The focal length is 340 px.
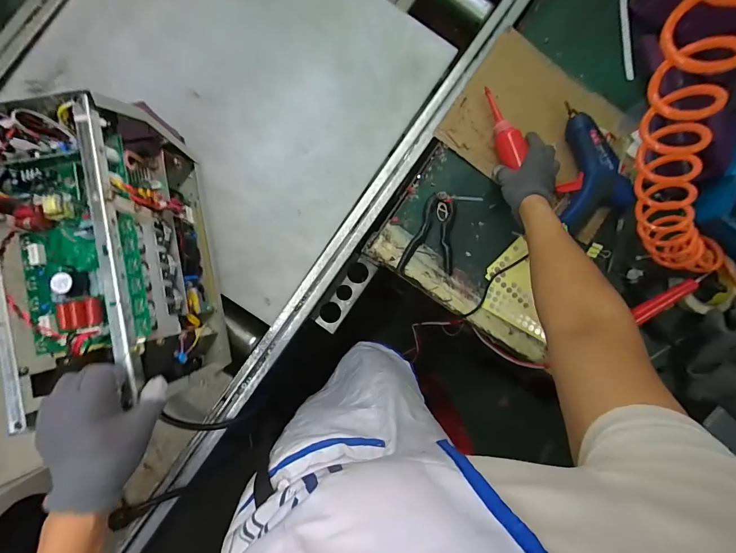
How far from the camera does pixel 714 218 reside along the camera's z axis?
0.58 metres

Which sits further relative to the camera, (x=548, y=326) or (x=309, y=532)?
(x=548, y=326)

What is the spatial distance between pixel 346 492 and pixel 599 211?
2.002 feet

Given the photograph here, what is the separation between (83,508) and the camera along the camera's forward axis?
0.28 meters

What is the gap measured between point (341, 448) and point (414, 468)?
0.18 m

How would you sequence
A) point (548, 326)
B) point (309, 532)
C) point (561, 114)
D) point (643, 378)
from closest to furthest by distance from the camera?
point (309, 532) < point (643, 378) < point (548, 326) < point (561, 114)

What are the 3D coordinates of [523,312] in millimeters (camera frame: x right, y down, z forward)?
(272, 64, 597)

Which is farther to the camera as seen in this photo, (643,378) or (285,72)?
(285,72)

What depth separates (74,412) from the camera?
0.30 metres

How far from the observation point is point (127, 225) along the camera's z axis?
1.267 feet

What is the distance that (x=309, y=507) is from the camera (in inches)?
8.79

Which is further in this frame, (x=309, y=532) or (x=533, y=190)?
(x=533, y=190)

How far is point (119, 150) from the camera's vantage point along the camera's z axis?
0.39 metres

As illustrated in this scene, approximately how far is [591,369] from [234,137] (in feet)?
2.02

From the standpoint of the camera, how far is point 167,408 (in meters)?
0.56

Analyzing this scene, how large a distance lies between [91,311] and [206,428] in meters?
0.30

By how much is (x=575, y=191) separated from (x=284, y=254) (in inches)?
20.08

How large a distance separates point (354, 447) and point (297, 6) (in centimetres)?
69.5

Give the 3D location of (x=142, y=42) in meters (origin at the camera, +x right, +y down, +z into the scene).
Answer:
(-0.392, -0.407, 0.594)

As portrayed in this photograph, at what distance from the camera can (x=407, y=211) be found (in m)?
0.59

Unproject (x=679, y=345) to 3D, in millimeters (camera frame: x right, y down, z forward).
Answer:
(538, 119, 590)

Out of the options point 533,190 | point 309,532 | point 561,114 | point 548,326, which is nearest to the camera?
point 309,532

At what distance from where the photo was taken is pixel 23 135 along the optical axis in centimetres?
35.6
